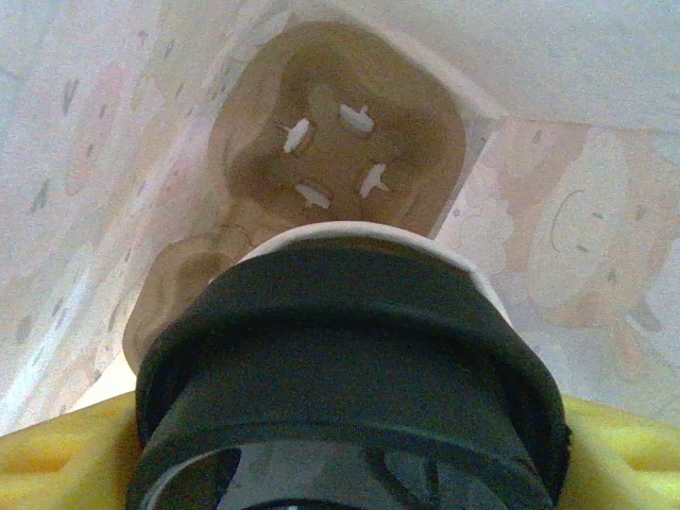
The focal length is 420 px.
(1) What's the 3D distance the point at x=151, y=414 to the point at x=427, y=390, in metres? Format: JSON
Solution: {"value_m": 0.050}
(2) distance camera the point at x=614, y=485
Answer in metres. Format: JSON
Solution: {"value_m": 0.062}
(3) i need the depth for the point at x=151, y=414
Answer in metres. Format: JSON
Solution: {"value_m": 0.075}
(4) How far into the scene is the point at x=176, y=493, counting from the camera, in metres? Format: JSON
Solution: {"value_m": 0.071}
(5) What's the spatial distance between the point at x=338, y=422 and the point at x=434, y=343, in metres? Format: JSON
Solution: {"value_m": 0.022}
